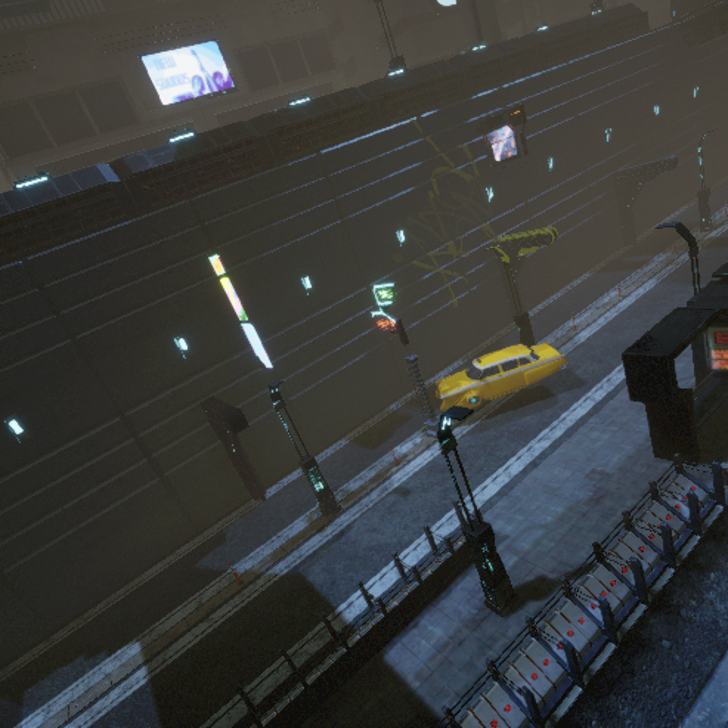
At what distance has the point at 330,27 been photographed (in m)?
42.8

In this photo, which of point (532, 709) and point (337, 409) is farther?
point (337, 409)

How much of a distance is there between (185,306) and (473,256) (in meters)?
15.5

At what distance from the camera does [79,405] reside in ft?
54.6

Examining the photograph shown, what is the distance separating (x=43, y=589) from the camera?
641 inches

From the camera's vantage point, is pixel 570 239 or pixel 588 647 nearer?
pixel 588 647

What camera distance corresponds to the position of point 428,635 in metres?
11.0

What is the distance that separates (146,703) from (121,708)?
836mm

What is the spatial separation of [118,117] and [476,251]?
920 inches

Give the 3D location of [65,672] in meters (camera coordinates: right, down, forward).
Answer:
(-9.63, 9.98, 14.31)

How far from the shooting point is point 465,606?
11.4 metres

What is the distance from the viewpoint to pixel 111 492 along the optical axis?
17.1 m

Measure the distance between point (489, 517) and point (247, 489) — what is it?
10.7m

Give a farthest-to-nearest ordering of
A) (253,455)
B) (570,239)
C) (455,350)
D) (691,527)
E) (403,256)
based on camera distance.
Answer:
1. (570,239)
2. (455,350)
3. (403,256)
4. (253,455)
5. (691,527)

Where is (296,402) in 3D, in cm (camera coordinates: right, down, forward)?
(-306, 179, 2105)

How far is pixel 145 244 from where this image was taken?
1755cm

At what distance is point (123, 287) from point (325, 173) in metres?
9.85

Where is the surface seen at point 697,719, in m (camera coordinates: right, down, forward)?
(5.92, 6.33, 8.04)

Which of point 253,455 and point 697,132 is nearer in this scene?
point 253,455

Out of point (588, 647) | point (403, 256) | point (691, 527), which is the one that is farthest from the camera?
point (403, 256)

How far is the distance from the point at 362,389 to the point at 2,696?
689 inches

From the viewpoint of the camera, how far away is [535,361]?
18.8 meters

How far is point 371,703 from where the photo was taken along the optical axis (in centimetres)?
995
